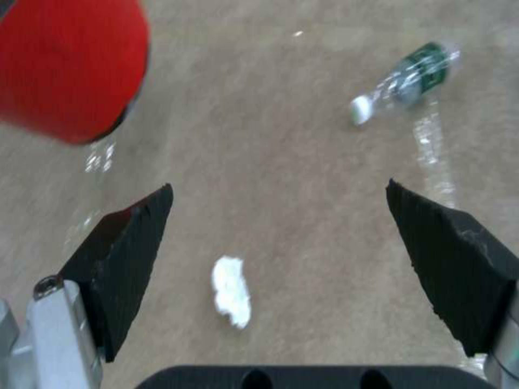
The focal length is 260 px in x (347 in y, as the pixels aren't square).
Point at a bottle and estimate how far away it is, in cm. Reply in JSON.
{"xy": [405, 81], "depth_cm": 39.9}
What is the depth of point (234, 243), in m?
0.371
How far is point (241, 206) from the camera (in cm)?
38.9
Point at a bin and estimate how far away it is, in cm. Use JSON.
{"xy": [70, 65], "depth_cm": 21.0}
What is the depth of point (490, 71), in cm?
45.8
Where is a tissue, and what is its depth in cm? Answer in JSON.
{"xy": [231, 292], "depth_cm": 33.4}
